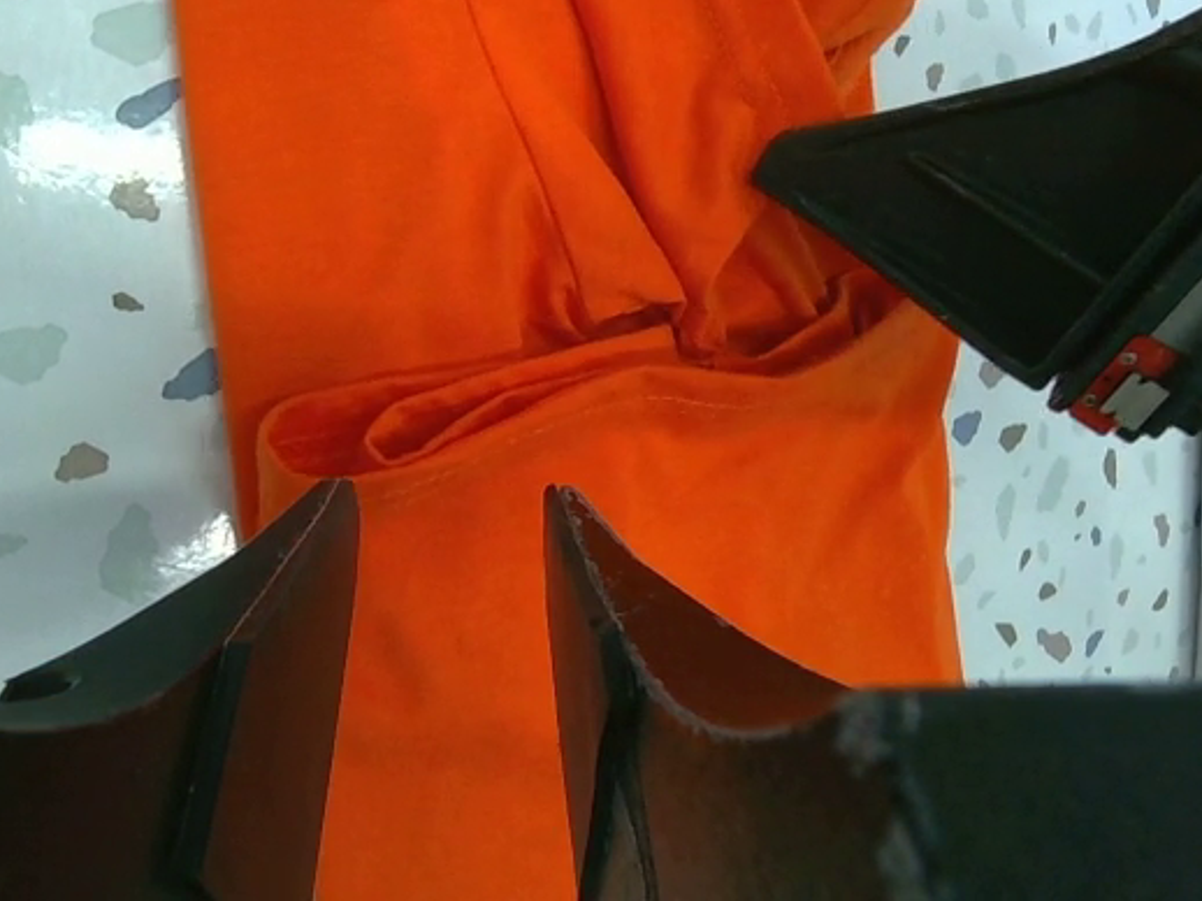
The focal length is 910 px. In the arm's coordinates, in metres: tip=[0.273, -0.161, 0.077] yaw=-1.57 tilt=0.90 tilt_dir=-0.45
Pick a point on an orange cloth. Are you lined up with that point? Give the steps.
Orange cloth: pixel (500, 31)
Where the gripper would land if lowered vertically: (333, 451)
Error right in the picture ≈ 0.041 m
Error up in the picture ≈ 0.096 m
Picture right, in the arm's axes = (cos(yaw), sin(yaw)) = (cos(-1.57), sin(-1.57)) = (0.001, -1.000)
Picture up, in the arm's axes = (-sin(yaw), cos(yaw)) = (1.000, 0.001)
Move = error right × picture right + error up × picture up = 0.041 × (0.001, -1.000) + 0.096 × (1.000, 0.001) = (0.096, -0.041) m
Target = tip + move = (0.273, -0.161) + (0.096, -0.041) = (0.369, -0.202) m
Distance to move = √(0.096² + (-0.041)²) = 0.104 m
Lined up (within 0.02 m)? 0.104 ≥ 0.02, so no
